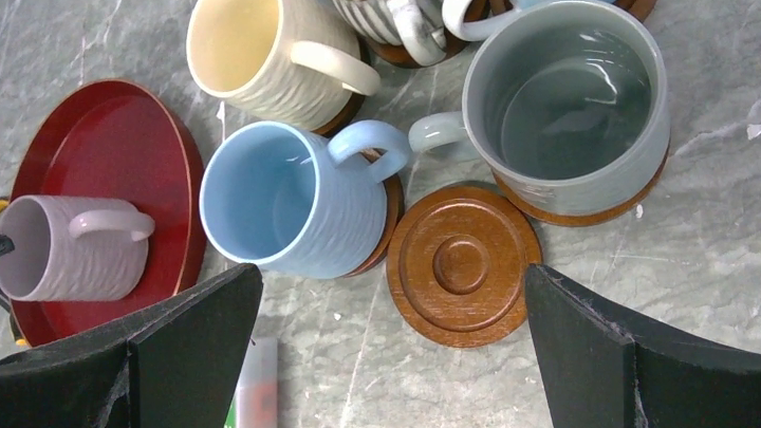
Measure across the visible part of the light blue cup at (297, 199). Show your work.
Real span ≈ 12.2 cm
Edge pixels: (200, 199), (386, 199)
Span in the image = 386 - 200 = 186 px
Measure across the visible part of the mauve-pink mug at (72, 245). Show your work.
Real span ≈ 9.2 cm
Edge pixels: (72, 197), (72, 299)
Span in the image = 299 - 197 = 102 px
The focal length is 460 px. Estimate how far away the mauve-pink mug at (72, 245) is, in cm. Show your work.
Depth = focal length * real span / span in the image = 460 * 9.2 / 102 = 41.5 cm
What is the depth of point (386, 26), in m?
0.30
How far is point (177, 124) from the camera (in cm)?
42.2
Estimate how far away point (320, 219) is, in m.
0.27
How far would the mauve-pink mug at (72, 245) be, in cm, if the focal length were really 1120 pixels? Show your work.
Depth = focal length * real span / span in the image = 1120 * 9.2 / 102 = 101.0 cm
